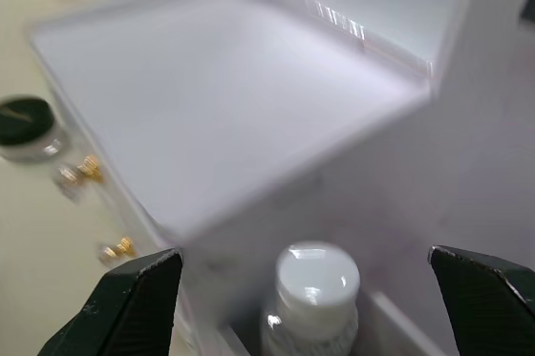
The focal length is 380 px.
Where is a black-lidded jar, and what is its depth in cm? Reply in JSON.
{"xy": [18, 126], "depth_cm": 28.8}
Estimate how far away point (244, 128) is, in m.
0.134
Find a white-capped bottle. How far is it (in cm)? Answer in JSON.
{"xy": [310, 319], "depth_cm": 10.5}
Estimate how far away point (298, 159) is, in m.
0.121
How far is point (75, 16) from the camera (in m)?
0.188
